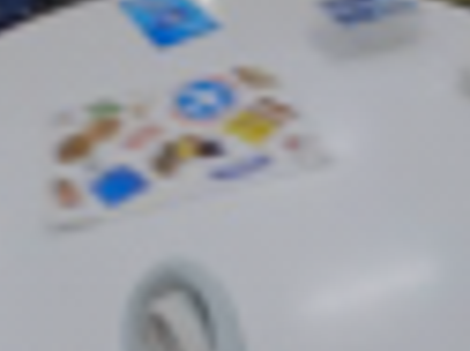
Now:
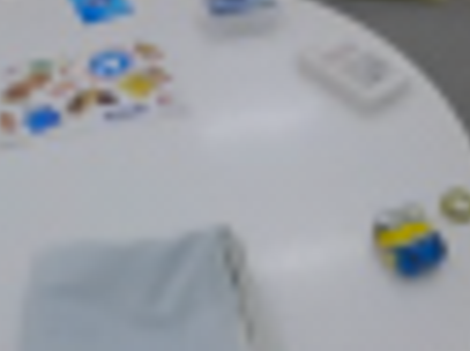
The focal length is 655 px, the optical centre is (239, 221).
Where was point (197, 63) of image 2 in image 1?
[327, 90]
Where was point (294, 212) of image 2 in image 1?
out of view
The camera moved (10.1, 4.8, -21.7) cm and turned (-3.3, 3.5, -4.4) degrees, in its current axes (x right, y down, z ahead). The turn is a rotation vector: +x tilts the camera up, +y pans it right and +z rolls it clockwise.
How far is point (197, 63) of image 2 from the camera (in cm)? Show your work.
In image 1: (327, 90)
Lens distortion: small
Corrected for the turn = (327, 90) rotated by (3.3, -3.5, 4.4) degrees = (299, 57)
Disparity in x = 299 − 197 = 102 px
Pixels from centre = 299 − 239 = 60 px
Depth = (focal length × move right − pixels from centre × move ahead) / disparity = (655 × 10.1 − 60 × (-21.7)) / 102 = (6615.5 − (-1302)) / 102 = 7917.5 / 102 = 77.6 cm
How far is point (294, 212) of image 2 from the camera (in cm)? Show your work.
In image 1: out of view, so can't triangulate
Depth ≈ 61.8 cm
